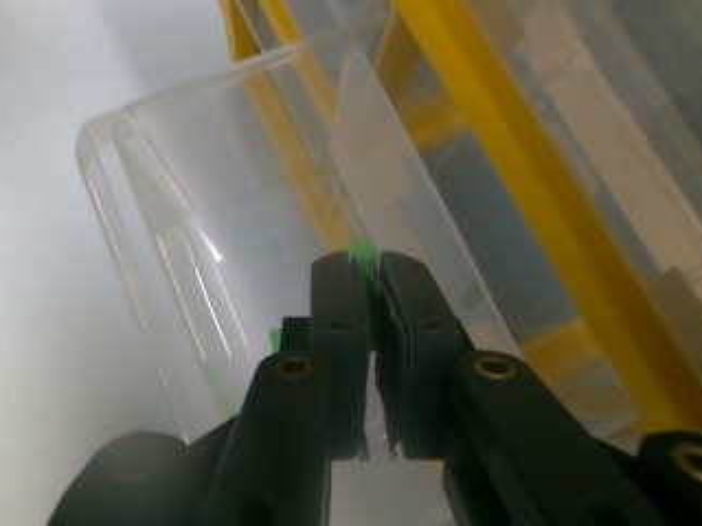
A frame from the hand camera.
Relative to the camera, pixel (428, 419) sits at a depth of 7.9 cm.
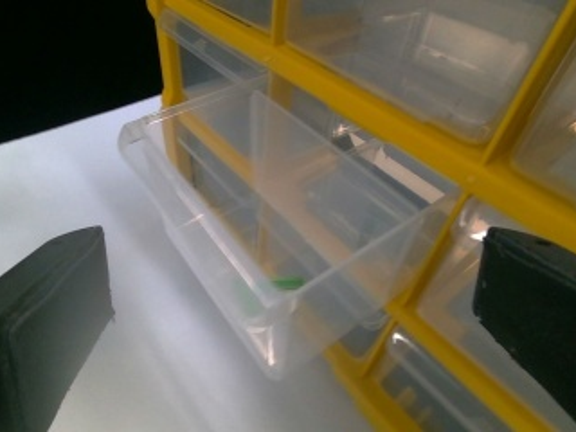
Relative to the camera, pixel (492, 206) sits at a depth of 15.1 cm.
